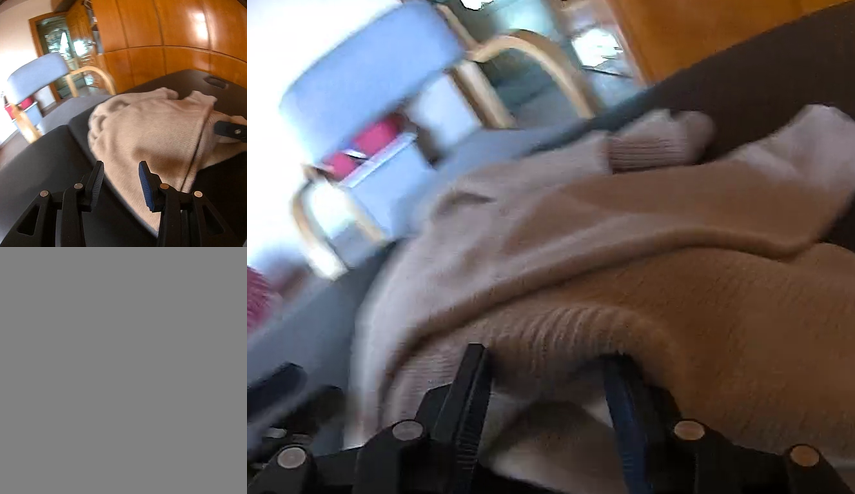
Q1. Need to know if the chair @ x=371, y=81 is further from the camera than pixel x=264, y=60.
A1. No.

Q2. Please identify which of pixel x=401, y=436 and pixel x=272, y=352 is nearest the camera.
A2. Pixel x=401, y=436, I think.

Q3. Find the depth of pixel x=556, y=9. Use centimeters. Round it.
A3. About 230 cm.

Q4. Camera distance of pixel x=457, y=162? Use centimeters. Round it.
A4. Estimated at 90 cm.

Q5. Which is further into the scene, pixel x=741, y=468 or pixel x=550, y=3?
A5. Pixel x=550, y=3 is farther.

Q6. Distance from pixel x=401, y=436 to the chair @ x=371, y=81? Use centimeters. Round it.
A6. 93 cm or so.

